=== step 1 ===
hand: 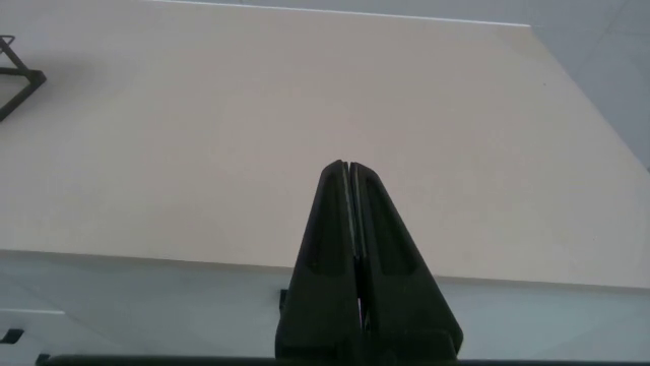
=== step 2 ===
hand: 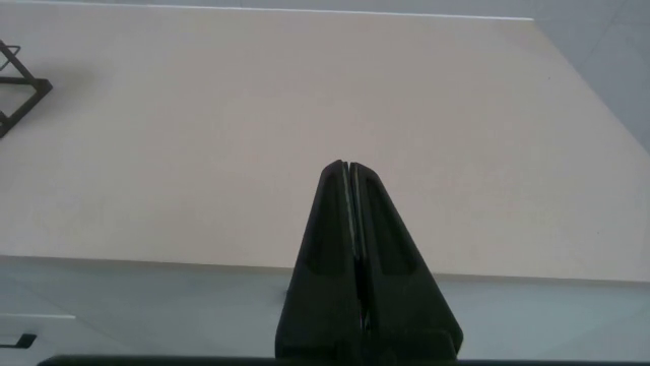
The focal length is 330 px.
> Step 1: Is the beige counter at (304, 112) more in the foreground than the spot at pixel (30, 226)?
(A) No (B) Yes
(A) No
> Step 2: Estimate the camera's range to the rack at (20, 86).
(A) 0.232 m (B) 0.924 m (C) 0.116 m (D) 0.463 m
(D) 0.463 m
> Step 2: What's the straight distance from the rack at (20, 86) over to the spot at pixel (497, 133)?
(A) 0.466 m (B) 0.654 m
(B) 0.654 m
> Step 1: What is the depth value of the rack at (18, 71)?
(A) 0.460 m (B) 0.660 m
(A) 0.460 m
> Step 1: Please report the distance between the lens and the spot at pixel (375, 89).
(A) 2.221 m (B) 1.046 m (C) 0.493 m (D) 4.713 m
(C) 0.493 m
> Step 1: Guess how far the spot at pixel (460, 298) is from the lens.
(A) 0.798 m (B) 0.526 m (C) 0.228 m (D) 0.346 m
(D) 0.346 m
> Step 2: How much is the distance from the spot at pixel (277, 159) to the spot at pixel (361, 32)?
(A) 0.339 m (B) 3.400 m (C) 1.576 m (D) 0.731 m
(A) 0.339 m
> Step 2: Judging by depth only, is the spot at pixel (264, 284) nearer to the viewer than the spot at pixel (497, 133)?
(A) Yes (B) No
(A) Yes
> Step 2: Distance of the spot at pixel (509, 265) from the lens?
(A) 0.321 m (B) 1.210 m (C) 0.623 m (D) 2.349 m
(A) 0.321 m
